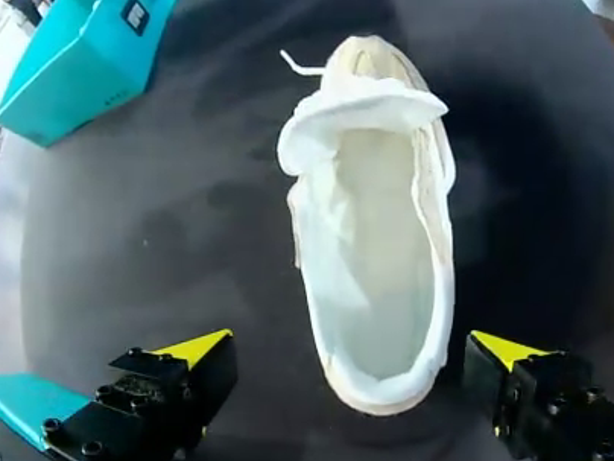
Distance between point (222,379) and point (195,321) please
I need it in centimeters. Roughly 21.5 cm.
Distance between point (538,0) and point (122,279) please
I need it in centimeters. Roughly 62.8 cm.
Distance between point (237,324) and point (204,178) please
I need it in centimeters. Roughly 14.9 cm.
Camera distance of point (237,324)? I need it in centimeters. Roughly 27.8 cm.
